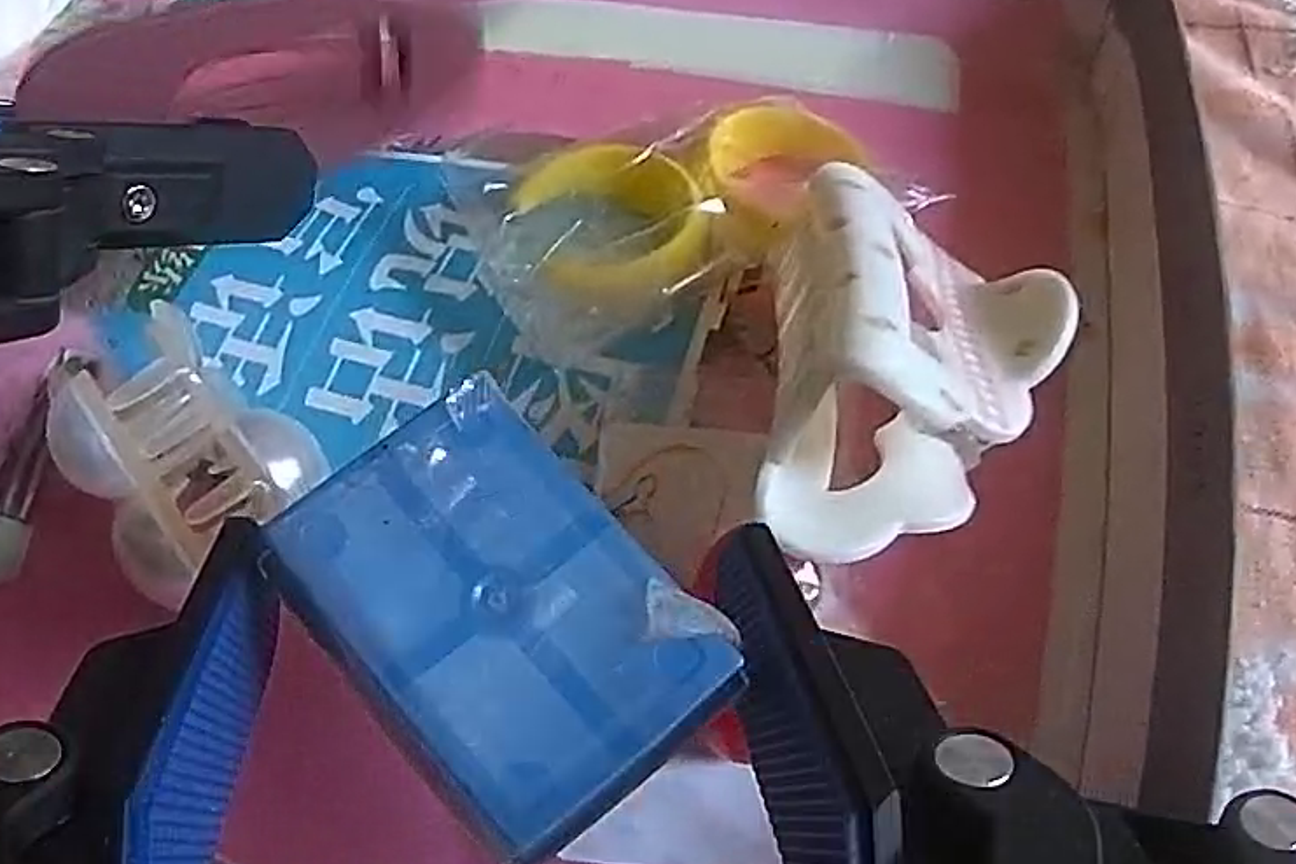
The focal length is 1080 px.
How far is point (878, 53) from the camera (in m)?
0.235
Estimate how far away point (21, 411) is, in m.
0.166
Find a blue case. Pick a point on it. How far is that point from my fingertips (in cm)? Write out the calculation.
Where the fingertips would meet: pixel (504, 578), depth ≈ 12.9 cm
Blue case: pixel (509, 630), depth ≈ 9.5 cm
Forward = object depth - fingertip depth = 9.5 - 12.9 = -3.4 cm
Right of the fingertips ≈ 0.0 cm
Down from the fingertips ≈ -0.5 cm
Distance = sqrt(forward^2 + right^2 + down^2) = sqrt((-3.4)^2 + 0.0^2 + (-0.5)^2) = 3.4 cm
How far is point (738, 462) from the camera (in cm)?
15.5
